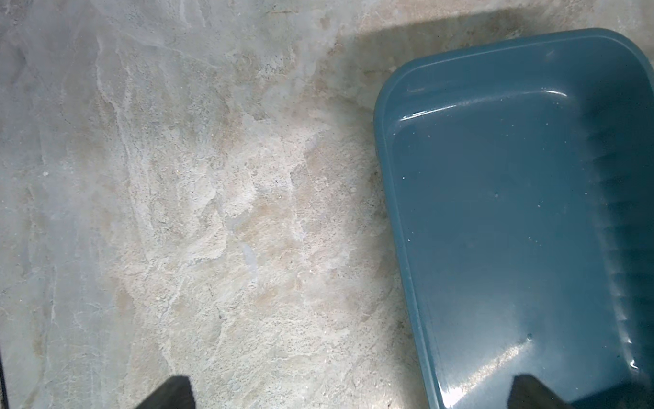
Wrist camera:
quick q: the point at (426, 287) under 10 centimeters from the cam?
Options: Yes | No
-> No
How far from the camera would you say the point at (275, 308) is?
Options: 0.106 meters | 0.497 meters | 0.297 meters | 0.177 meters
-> 0.297 meters
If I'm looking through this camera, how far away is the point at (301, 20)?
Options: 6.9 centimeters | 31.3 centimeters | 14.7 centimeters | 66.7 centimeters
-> 31.3 centimeters
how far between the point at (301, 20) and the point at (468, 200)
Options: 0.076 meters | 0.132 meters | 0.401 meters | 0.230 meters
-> 0.230 meters
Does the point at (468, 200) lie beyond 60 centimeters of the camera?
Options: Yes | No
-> No
